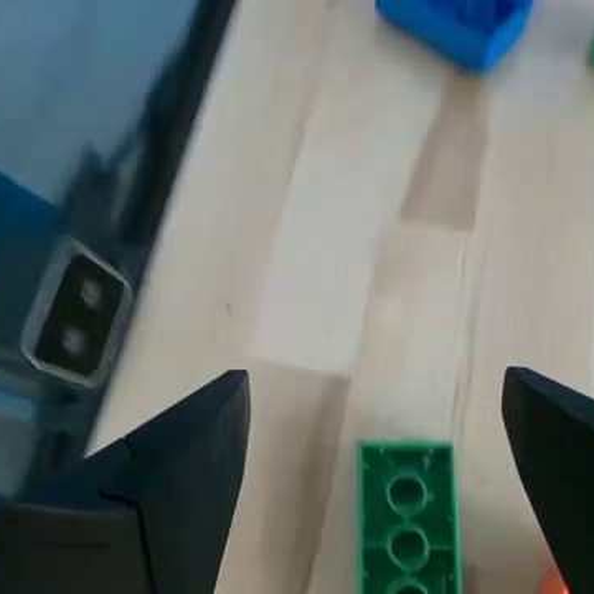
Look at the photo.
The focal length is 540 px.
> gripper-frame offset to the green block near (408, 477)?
0.015 m to the right, 0.060 m down and 0.047 m forward
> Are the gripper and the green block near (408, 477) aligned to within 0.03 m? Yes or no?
No
